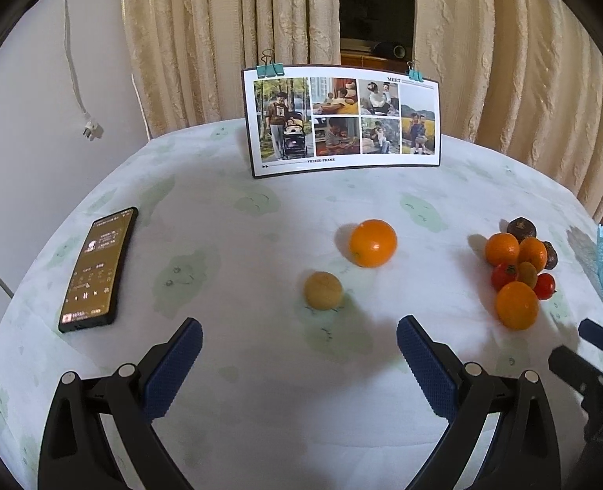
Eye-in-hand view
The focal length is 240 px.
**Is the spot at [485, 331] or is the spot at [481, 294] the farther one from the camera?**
spot at [481, 294]

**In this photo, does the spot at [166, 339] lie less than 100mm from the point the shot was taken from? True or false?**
false

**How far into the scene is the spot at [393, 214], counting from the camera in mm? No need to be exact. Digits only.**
238

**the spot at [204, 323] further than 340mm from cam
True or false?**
false

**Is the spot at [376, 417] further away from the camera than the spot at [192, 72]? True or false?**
false

